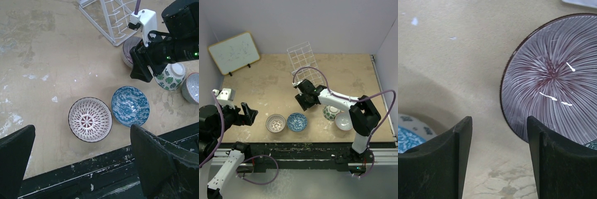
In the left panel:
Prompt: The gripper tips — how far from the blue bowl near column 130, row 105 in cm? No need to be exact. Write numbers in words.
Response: Thirty-seven centimetres.

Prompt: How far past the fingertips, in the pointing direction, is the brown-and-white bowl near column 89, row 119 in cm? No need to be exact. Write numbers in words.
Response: Eighteen centimetres.

